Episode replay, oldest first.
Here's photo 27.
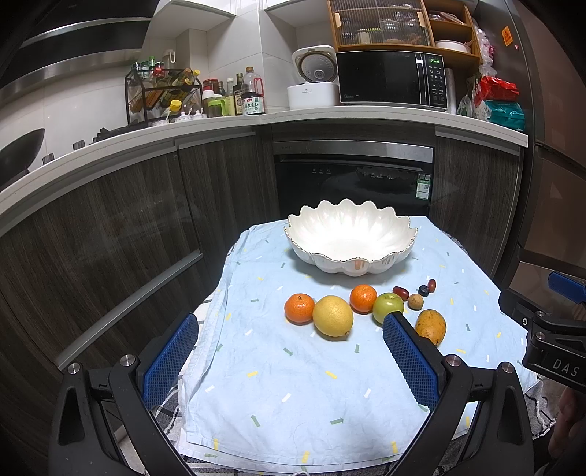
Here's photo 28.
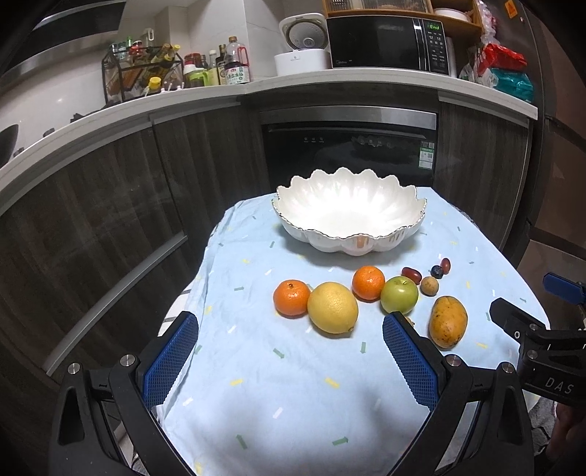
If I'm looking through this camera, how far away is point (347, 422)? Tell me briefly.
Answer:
Roughly 15.7 cm.
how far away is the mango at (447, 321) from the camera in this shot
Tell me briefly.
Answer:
About 19.2 cm.
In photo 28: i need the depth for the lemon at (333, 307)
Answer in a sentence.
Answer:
I'd estimate 22.4 cm.
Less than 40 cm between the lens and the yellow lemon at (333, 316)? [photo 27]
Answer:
yes
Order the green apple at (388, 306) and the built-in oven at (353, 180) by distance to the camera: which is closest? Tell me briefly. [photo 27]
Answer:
Should be the green apple.
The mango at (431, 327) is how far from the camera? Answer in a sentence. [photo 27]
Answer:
The mango at (431, 327) sits about 24.5 cm away.
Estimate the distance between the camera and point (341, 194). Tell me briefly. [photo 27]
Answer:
78.5 cm.
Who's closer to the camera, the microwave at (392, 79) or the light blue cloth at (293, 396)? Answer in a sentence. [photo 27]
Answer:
The light blue cloth is nearer.
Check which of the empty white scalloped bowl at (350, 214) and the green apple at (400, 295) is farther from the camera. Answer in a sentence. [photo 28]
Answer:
That's the empty white scalloped bowl.
